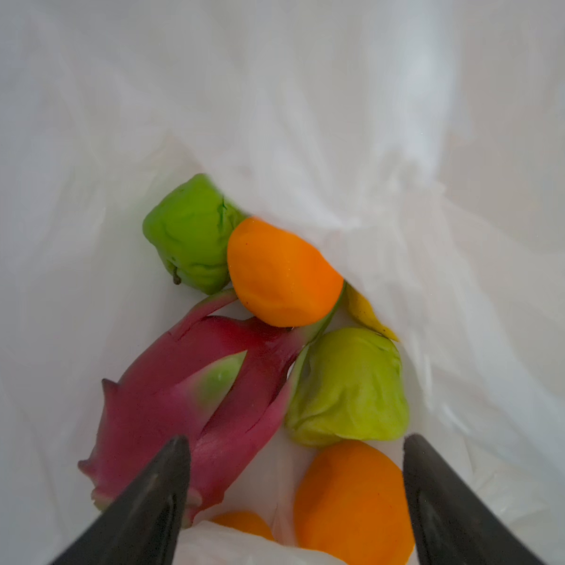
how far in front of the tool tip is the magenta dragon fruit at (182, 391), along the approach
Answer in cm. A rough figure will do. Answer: 5
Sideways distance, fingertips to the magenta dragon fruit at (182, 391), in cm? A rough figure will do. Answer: 5 left
